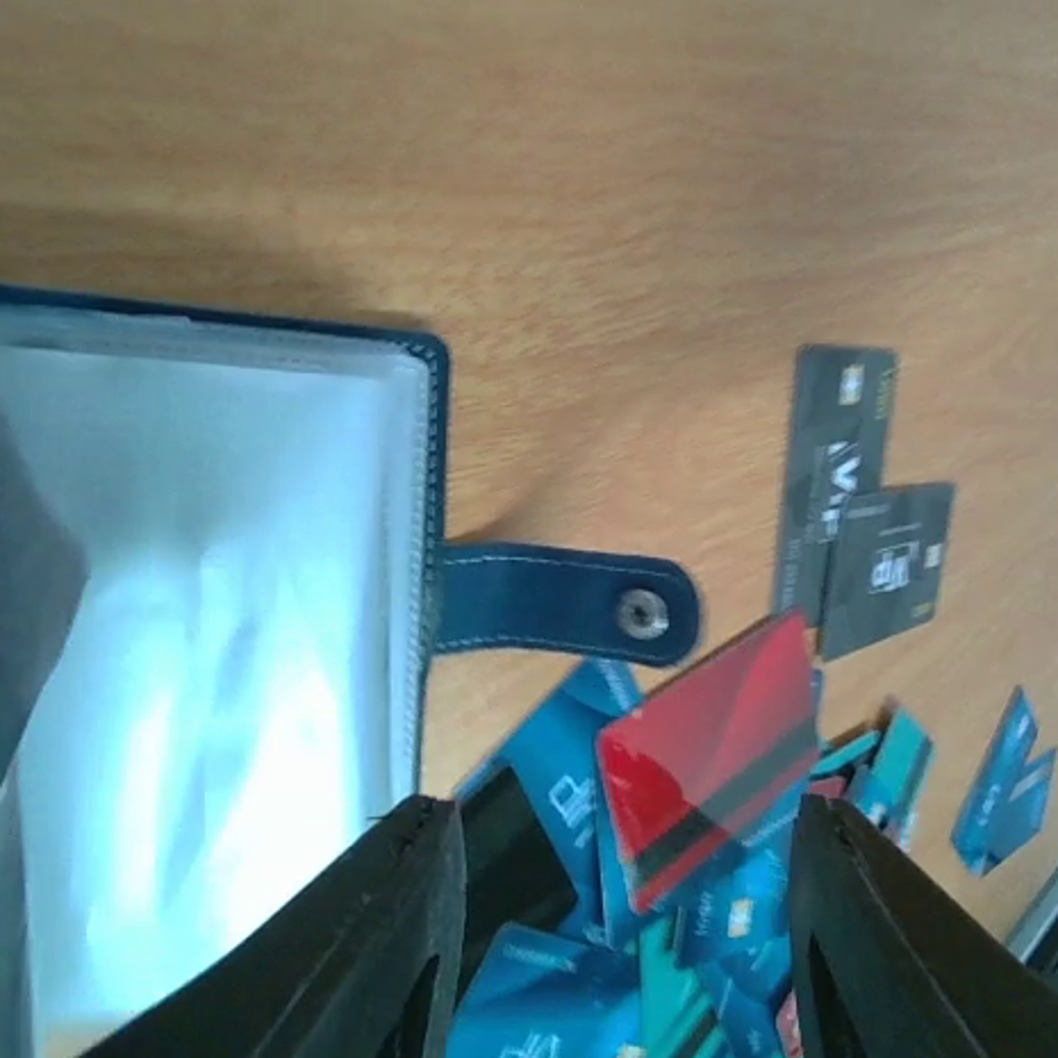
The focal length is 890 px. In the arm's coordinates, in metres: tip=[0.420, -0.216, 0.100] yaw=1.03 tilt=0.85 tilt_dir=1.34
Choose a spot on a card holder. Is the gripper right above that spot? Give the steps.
Card holder: pixel (185, 583)
Spot straight below the gripper: (301, 672)
Offset right in the image ≈ -0.016 m
Offset up in the image ≈ 0.019 m
Image right, in the arm's axes = (cos(yaw), sin(yaw)) = (cos(1.03), sin(1.03)) = (0.515, 0.857)
Image up, in the arm's axes = (-sin(yaw), cos(yaw)) = (-0.857, 0.515)
Move = offset right · image right + offset up · image up = -0.016 · (0.515, 0.857) + 0.019 · (-0.857, 0.515) = (-0.025, -0.004) m
Target = tip + move = (0.420, -0.216) + (-0.025, -0.004) = (0.395, -0.220) m
Distance to move = √((-0.025)² + (-0.004)²) = 0.025 m
Lined up (within 0.02 m)? 0.025 ≥ 0.02, so no
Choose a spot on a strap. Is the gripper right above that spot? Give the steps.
Strap: pixel (515, 594)
Spot straight below the gripper: (301, 672)
Offset right in the image ≈ 0.047 m
Offset up in the image ≈ 0.004 m
Image right, in the arm's axes = (cos(yaw), sin(yaw)) = (cos(1.03), sin(1.03)) = (0.515, 0.857)
Image up, in the arm's axes = (-sin(yaw), cos(yaw)) = (-0.857, 0.515)
Move = offset right · image right + offset up · image up = 0.047 · (0.515, 0.857) + 0.004 · (-0.857, 0.515) = (0.021, 0.042) m
Target = tip + move = (0.420, -0.216) + (0.021, 0.042) = (0.441, -0.174) m
Distance to move = √(0.021² + 0.042²) = 0.047 m
Lined up (within 0.02 m)? 0.047 ≥ 0.02, so no
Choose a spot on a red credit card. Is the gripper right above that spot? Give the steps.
Red credit card: pixel (697, 763)
Spot straight below the gripper: (301, 672)
Offset right in the image ≈ 0.112 m
Offset up in the image ≈ -0.059 m
Image right, in the arm's axes = (cos(yaw), sin(yaw)) = (cos(1.03), sin(1.03)) = (0.515, 0.857)
Image up, in the arm's axes = (-sin(yaw), cos(yaw)) = (-0.857, 0.515)
Move = offset right · image right + offset up · image up = 0.112 · (0.515, 0.857) + (-0.059) · (-0.857, 0.515) = (0.108, 0.066) m
Target = tip + move = (0.420, -0.216) + (0.108, 0.066) = (0.528, -0.150) m
Distance to move = √(0.108² + 0.066²) = 0.127 m
Lined up (within 0.02 m)? 0.127 ≥ 0.02, so no
